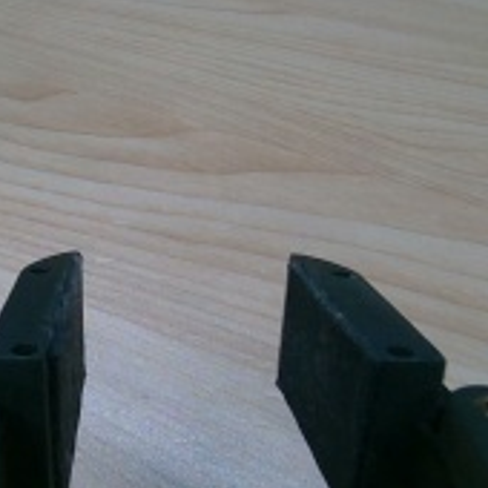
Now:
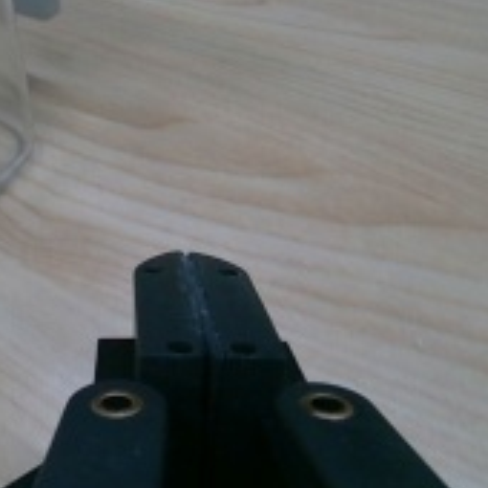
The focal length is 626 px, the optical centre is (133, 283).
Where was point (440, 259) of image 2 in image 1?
[289, 199]
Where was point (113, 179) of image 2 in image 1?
out of view
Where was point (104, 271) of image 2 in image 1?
out of view
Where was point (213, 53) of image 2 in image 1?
[97, 32]
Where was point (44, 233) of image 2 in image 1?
out of view
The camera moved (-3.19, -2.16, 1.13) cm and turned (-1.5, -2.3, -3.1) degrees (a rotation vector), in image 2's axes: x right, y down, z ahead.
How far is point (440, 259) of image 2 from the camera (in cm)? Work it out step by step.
In image 1: (289, 199)
Lens distortion: small
Without the rotation = (289, 199) rotated by (1.5, 2.3, 3.1) degrees = (321, 191)
Parallax in x = 321 - 440 = -119 px
Pixels from centre = 321 - 133 = 188 px
Depth = (focal length × move right - pixels from centre × move ahead) / parallax = (626 × (-3.19) - 188 × 1.13) / (-119) = (-1996.94 - 212.44) / (-119) = -2209.38 / (-119) = 18.6 cm
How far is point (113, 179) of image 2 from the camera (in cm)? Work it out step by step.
In image 1: out of view, so can't triangulate
Depth ≈ 20.9 cm
